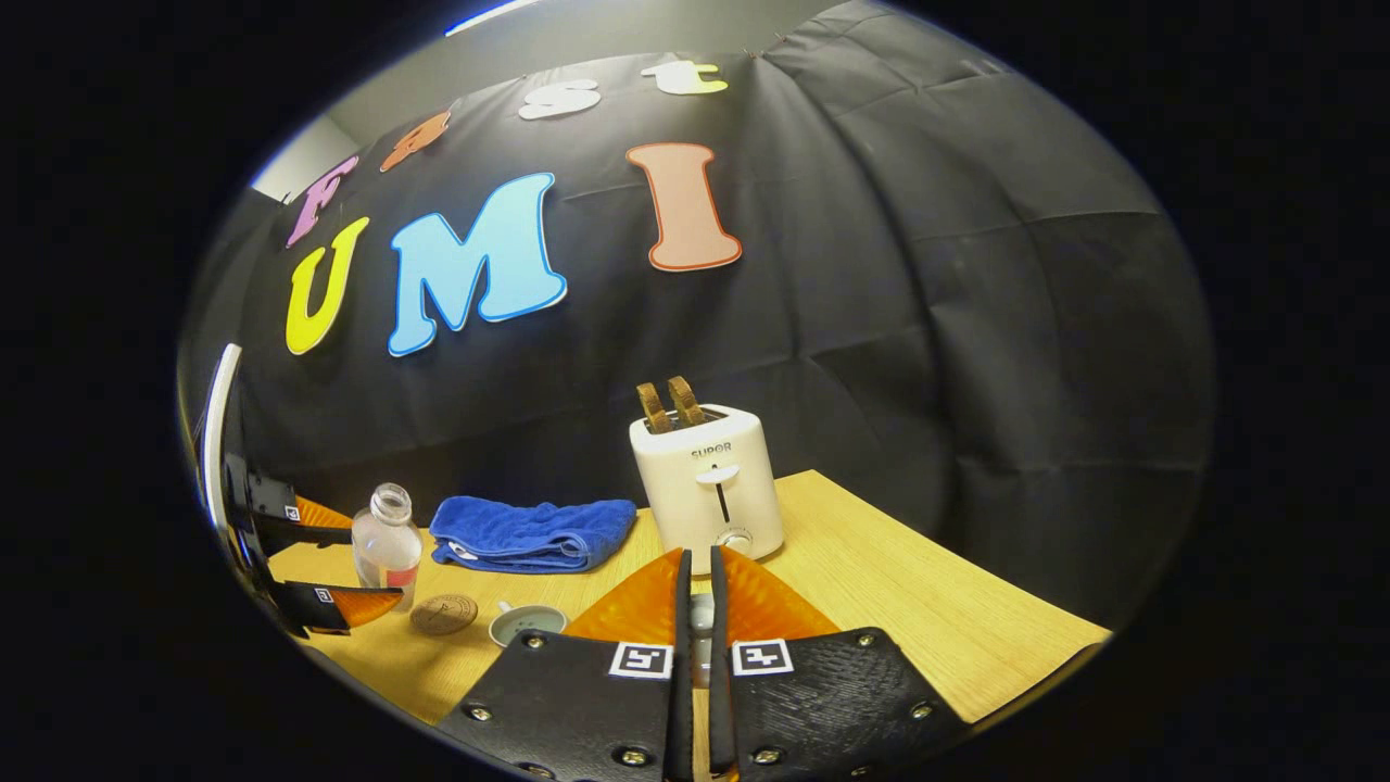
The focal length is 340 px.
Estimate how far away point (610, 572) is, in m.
0.325
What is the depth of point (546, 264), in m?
0.459
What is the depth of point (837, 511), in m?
0.369
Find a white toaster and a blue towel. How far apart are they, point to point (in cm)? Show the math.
White toaster: at (702, 463), depth ≈ 27.9 cm
Blue towel: at (500, 539), depth ≈ 38.1 cm
Gap across the image ≈ 31.3 cm
Depth gap = 38.1 − 27.9 = 10.2 cm
Straight-line distance = √(gap across the image² + depth gap²) = √(31.3² + 10.2²) = 32.9 cm
